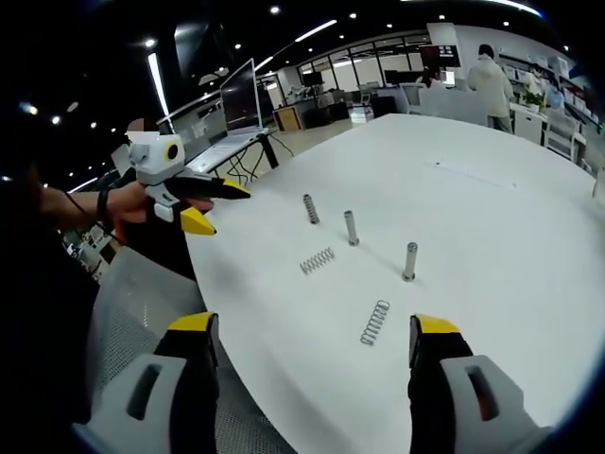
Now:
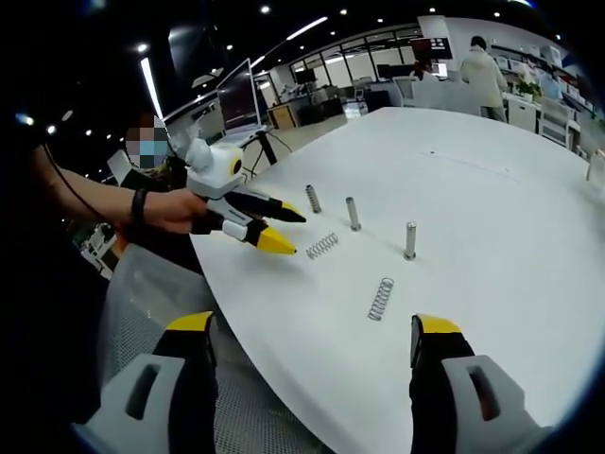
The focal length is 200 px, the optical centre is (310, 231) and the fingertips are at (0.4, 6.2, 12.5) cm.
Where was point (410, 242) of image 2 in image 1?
[410, 263]
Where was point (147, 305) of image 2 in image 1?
[138, 310]
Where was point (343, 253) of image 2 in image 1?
[339, 269]
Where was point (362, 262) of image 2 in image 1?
[358, 280]
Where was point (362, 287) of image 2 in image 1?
[357, 306]
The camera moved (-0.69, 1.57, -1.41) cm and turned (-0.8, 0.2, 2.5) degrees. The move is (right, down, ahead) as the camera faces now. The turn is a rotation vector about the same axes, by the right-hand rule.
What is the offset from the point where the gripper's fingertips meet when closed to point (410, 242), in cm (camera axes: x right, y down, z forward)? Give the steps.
In image 1: (410, 263)
Lens distortion: too large to triangulate
Depth: about 22.7 cm
Right of the camera: about 12.5 cm
Down from the camera: about 1.4 cm
Offset = (right, down, depth) - fingertips = (12.5, 1.4, 22.7) - (0.4, 6.2, 12.5) = (12.1, -4.8, 10.2) cm
Would the fingertips close on that exact spot? no
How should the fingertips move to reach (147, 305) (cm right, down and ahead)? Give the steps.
In image 1: (138, 310)
Lens distortion: too large to triangulate
Depth: about 21.0 cm
Right of the camera: about -24.3 cm
Down from the camera: about 11.0 cm
Offset = (right, down, depth) - fingertips = (-24.3, 11.0, 21.0) - (0.4, 6.2, 12.5) = (-24.7, 4.8, 8.5) cm
Would the fingertips close on that exact spot? no
